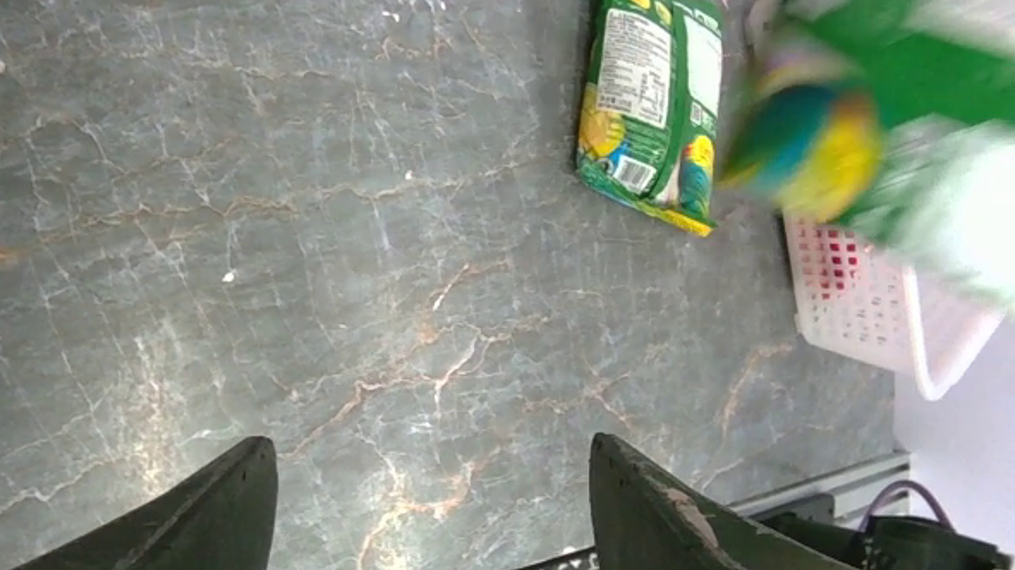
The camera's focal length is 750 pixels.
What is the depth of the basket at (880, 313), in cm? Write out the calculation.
Real size ≈ 15.7 cm
Edge pixels: (792, 267), (971, 363)
Size in the image = √((971 − 792)² + (363 − 267)²) = 203 px
Depth = focal length × real size / size in the image = 750 × 15.7 / 203 = 58.0 cm
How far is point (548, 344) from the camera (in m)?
0.428
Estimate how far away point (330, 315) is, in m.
0.337
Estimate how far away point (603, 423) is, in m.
0.464
